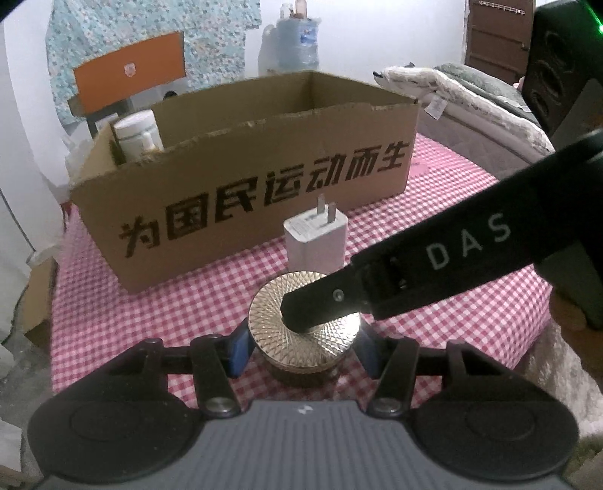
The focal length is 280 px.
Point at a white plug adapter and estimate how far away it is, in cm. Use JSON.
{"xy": [315, 241], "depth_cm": 19.3}
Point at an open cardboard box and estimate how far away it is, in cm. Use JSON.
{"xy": [245, 195], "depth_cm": 21.2}
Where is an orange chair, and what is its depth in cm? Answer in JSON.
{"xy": [128, 75], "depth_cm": 74.2}
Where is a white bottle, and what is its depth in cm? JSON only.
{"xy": [137, 133], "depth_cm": 25.7}
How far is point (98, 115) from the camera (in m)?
0.755
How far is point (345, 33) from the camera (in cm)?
156.0
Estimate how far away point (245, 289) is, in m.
0.223
